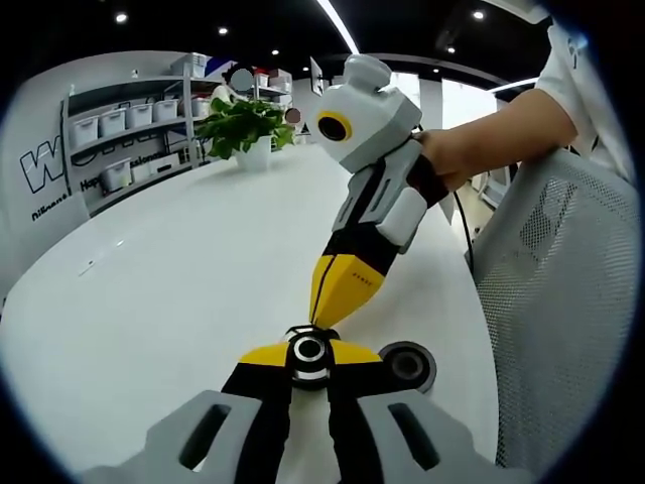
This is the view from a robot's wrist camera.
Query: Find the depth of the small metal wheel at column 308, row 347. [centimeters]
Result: 12
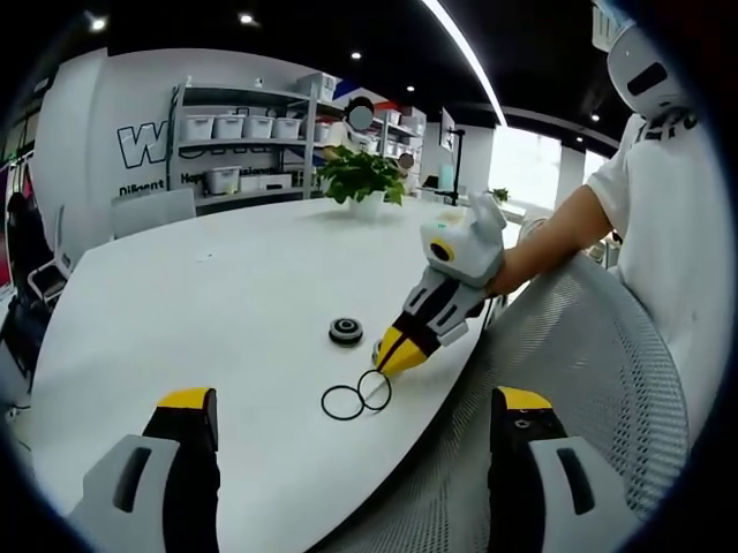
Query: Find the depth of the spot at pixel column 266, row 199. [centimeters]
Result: 264
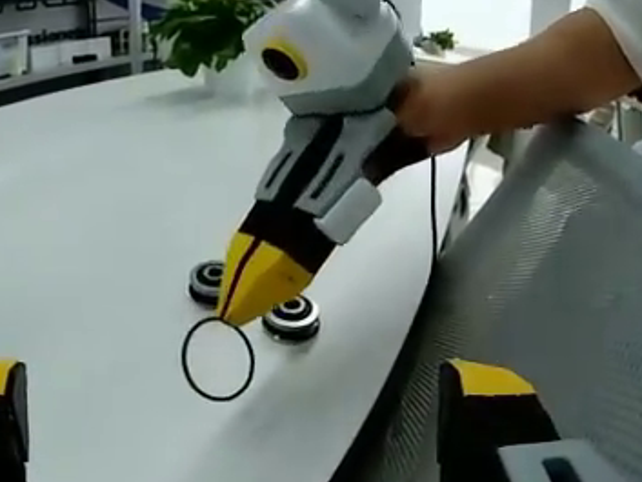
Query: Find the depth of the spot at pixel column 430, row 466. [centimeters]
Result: 19
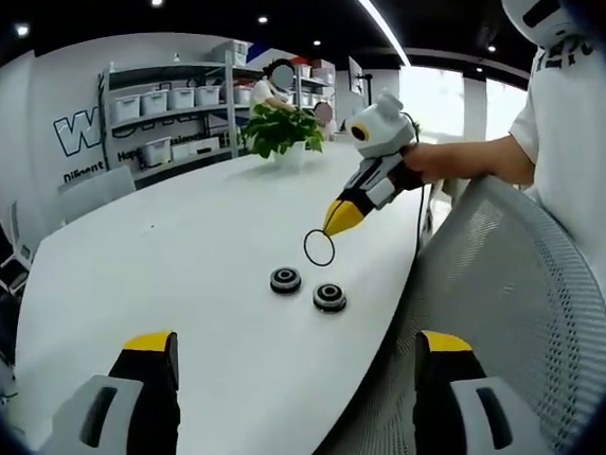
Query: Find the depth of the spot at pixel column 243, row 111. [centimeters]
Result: 284
